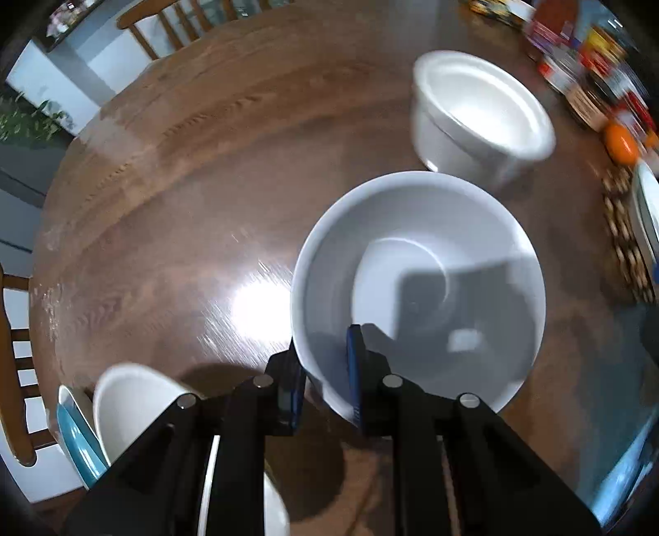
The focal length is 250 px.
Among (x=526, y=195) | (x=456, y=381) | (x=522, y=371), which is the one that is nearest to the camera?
(x=522, y=371)

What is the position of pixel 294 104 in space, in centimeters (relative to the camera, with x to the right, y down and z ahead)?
(-3.0, -13.6, 17.4)

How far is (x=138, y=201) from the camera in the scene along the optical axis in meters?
0.177

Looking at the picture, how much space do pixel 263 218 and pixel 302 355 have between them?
0.100m

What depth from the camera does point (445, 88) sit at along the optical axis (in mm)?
113

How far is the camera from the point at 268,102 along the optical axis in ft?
0.586

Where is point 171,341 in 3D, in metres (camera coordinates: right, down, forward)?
(-0.113, 0.051, 0.149)

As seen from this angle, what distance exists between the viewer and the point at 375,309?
0.130 metres

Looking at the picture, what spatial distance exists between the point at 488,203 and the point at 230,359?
0.163 meters

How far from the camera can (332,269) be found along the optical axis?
11.1 cm

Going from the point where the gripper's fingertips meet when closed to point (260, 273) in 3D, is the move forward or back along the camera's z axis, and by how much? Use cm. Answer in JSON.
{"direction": "forward", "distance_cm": 2.0}

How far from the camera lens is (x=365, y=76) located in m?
0.174

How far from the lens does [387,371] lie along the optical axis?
8.3cm

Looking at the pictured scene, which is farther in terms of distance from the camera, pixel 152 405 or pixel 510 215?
pixel 152 405

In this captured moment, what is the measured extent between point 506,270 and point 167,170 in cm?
25.7

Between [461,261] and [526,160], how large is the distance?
0.209ft

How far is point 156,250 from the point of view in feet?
0.538

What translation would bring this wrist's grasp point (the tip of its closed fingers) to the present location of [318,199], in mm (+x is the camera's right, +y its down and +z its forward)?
(-7, -79, 25)

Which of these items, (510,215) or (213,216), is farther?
(213,216)

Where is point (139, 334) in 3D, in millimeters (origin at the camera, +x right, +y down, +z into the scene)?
(-151, 51, 154)

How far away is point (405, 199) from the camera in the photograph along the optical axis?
0.105 meters

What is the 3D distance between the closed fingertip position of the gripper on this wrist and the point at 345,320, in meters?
0.013

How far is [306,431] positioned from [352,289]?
91 millimetres

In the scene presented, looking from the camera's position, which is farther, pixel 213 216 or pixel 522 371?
pixel 213 216

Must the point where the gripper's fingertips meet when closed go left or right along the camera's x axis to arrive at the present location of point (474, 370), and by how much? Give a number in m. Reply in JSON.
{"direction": "right", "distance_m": 0.071}

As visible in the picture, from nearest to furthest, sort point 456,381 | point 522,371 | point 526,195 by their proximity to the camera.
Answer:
point 522,371 < point 456,381 < point 526,195

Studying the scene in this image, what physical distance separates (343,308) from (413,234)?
0.171 ft
